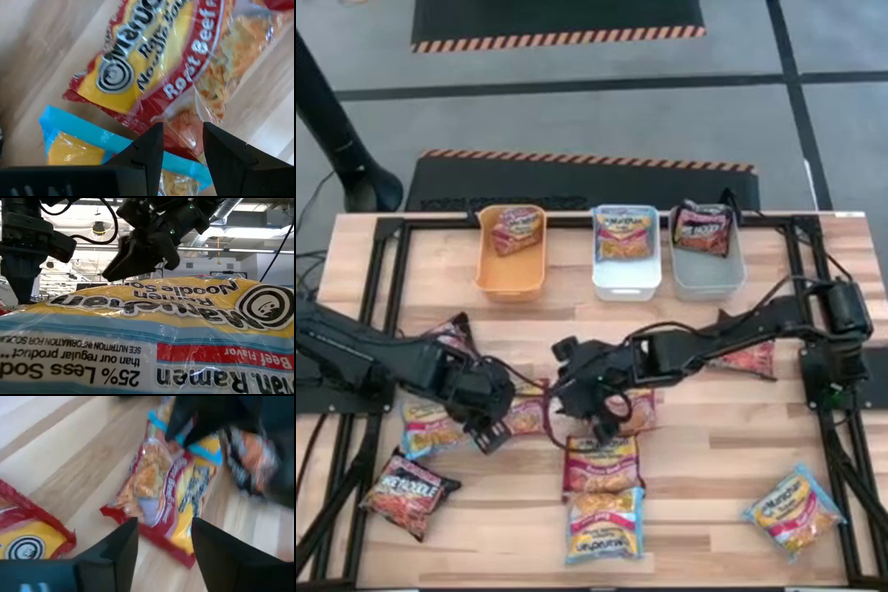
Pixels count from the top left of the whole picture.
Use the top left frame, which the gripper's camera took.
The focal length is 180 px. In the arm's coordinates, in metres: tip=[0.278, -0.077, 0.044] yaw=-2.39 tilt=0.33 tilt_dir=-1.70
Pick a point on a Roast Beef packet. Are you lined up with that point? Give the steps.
Roast Beef packet: at (154, 65)
Spot straight below the gripper: (182, 130)
Offset right in the picture ≈ -0.018 m
Offset up in the picture ≈ 0.039 m
Picture right, in the arm's axes = (cos(yaw), sin(yaw)) = (cos(-2.39), sin(-2.39)) = (-0.731, -0.683)
Picture up, in the arm's axes = (-sin(yaw), cos(yaw)) = (0.683, -0.731)
Move = offset right · picture right + offset up · picture up = -0.018 · (-0.731, -0.683) + 0.039 · (0.683, -0.731) = (0.040, -0.016) m
Target = tip + move = (0.278, -0.077) + (0.040, -0.016) = (0.318, -0.093) m
Distance to move = √(0.040² + (-0.016)²) = 0.043 m
Lined up (within 0.02 m)? 0.043 ≥ 0.02, so no
